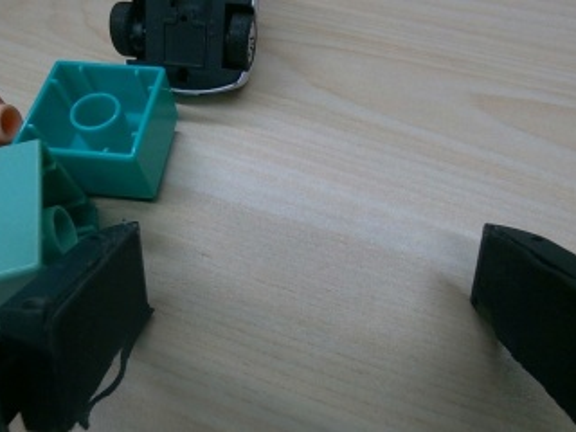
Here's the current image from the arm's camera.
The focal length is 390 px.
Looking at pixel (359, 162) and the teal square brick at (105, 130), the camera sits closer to the teal square brick at (105, 130).
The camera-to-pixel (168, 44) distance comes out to 0.117 meters.
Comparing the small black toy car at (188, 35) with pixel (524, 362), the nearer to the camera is pixel (524, 362).
